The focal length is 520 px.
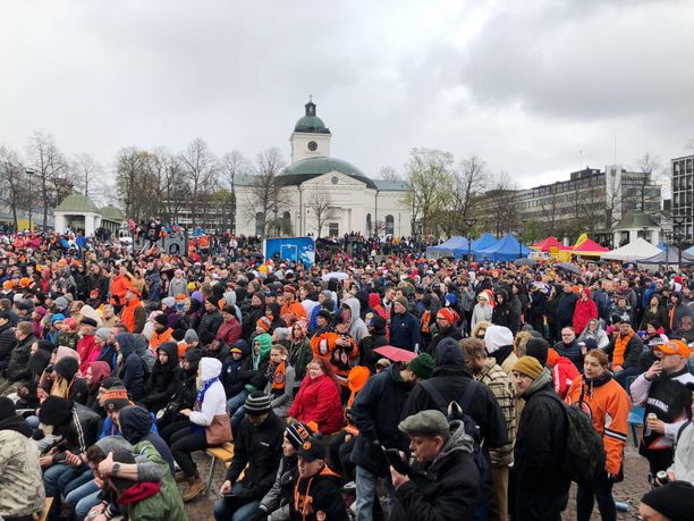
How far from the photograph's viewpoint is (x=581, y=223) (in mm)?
60188

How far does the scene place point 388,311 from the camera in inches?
428

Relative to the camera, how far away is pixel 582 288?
11.6 meters

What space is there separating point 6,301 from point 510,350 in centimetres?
901

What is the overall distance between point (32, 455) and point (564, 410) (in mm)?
4240

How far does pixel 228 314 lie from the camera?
8.22m

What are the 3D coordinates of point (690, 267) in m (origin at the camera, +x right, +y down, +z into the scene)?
(16.53, 0.33, 25.03)

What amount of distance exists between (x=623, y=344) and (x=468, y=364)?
15.4 ft

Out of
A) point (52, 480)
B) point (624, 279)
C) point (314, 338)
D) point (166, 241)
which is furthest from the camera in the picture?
point (166, 241)

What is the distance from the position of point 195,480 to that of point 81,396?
5.34 ft

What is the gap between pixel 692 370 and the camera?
6387mm

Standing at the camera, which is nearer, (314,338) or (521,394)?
(521,394)

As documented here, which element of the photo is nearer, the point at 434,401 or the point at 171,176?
the point at 434,401

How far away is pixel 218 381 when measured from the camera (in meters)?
5.75

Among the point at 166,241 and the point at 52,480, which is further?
the point at 166,241

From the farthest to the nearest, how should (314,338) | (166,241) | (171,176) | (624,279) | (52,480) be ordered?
(171,176) → (166,241) → (624,279) → (314,338) → (52,480)

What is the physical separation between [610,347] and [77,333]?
8.86 m

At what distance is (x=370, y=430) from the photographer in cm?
426

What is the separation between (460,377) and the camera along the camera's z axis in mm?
3770

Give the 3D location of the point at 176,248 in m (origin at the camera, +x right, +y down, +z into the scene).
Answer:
(-7.75, -0.57, 23.59)

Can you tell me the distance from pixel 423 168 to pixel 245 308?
56521 mm

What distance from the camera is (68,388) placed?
5914 mm

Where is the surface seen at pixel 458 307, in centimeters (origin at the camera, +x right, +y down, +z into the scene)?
(251, 104, 1166)
